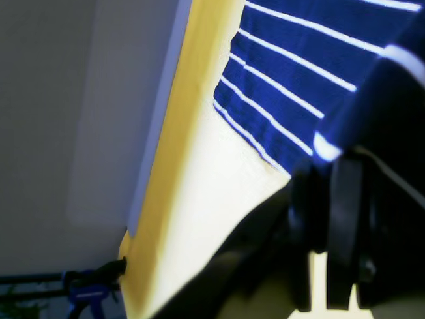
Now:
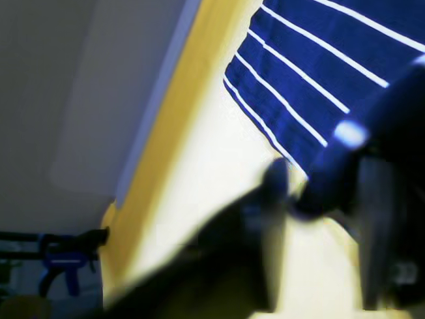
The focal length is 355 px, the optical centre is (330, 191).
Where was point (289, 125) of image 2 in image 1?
[275, 137]
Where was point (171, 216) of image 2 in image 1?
[181, 239]
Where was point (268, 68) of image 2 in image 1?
[250, 86]
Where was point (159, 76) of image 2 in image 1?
[154, 107]
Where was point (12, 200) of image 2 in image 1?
[32, 243]
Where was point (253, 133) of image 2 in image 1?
[244, 148]
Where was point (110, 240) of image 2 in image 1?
[128, 269]
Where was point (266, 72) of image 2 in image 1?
[250, 90]
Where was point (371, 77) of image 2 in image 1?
[340, 83]
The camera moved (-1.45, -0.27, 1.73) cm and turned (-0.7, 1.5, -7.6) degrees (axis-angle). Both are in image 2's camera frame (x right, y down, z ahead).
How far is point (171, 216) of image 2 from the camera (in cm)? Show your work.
Same point in image 1: (181, 239)
Lens distortion: small
With the camera's turn undone = (181, 239) rotated by (0.7, -1.5, 7.6) degrees = (165, 214)
Shift in x = 165 − 171 = -6 px, too small to triangulate
Estimated depth ≈ 48.6 cm
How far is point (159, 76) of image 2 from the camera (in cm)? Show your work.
Same point in image 1: (154, 107)
Lens distortion: small
With the camera's turn undone = (154, 107) rotated by (0.7, -1.5, 7.6) degrees = (155, 78)
Shift in x = 155 − 159 = -4 px, too small to triangulate
Estimated depth ≈ 60.2 cm
